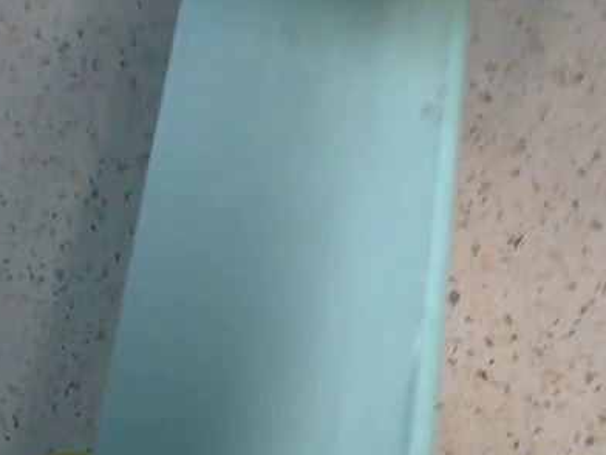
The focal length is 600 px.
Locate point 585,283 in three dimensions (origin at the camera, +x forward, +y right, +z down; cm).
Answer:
(16.7, 7.9, 1.6)

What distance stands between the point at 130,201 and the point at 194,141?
114mm

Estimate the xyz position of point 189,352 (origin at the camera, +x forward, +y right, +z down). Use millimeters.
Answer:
(85, -16, 18)

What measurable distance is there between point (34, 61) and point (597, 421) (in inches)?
8.57

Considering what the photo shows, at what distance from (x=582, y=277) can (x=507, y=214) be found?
2.7 centimetres

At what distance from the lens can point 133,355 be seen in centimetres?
8.6

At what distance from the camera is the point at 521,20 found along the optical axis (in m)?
0.192

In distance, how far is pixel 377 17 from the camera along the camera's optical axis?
9.3 centimetres

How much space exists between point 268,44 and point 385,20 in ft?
0.060

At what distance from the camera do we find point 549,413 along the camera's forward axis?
0.160m

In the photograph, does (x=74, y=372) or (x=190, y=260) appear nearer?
(x=190, y=260)

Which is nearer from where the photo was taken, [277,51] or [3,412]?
[277,51]

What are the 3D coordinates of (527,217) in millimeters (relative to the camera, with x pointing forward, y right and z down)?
(175, 65, -3)

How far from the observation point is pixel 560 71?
18.5 cm

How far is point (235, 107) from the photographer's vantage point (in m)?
0.093

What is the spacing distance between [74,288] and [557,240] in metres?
0.149

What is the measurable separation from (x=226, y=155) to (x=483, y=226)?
0.352 ft

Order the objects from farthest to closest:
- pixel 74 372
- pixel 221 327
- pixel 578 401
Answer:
1. pixel 74 372
2. pixel 578 401
3. pixel 221 327

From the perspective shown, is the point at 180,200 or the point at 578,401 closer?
the point at 180,200

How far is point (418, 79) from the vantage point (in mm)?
91

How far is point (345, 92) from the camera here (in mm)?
91

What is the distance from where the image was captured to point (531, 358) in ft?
0.539

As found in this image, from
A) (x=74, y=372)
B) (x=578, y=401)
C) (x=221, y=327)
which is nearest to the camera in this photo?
(x=221, y=327)
